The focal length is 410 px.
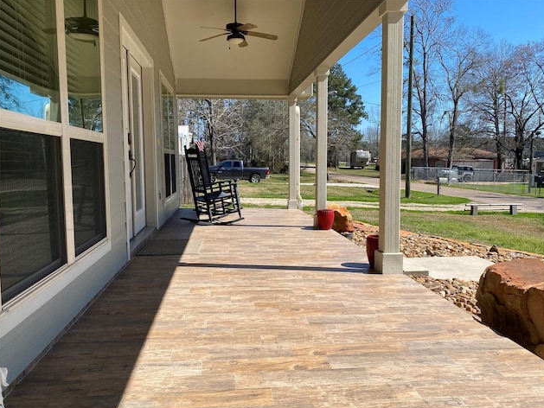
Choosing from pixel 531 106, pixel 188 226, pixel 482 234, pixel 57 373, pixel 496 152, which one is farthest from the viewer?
pixel 496 152

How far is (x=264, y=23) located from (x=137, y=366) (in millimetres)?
5736

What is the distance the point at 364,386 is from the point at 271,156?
2543cm

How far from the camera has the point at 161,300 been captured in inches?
108

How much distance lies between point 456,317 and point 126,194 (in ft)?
8.86

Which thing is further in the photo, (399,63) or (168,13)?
(168,13)

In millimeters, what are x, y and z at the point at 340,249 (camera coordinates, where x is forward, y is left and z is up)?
(4384, -738, -491)

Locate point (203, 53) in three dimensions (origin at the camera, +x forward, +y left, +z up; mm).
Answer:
(6960, 1173, 2591)

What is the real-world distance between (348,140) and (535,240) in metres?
18.1

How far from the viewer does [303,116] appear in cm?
2185

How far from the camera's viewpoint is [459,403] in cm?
156

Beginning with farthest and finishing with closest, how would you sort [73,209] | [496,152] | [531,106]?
[496,152] → [531,106] → [73,209]

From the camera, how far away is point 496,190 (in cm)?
1959

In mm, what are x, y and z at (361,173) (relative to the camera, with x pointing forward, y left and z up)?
(34946, -7750, 2645)

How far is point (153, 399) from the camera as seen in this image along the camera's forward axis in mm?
1575

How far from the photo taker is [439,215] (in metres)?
10.0

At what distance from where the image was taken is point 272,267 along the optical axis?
3617mm

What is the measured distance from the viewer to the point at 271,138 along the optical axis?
77.3 ft

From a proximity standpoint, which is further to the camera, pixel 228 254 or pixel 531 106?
pixel 531 106

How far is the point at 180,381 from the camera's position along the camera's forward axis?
171 centimetres

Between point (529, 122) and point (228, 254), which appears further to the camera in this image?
point (529, 122)

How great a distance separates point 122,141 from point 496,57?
2889cm

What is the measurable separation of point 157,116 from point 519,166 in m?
33.1
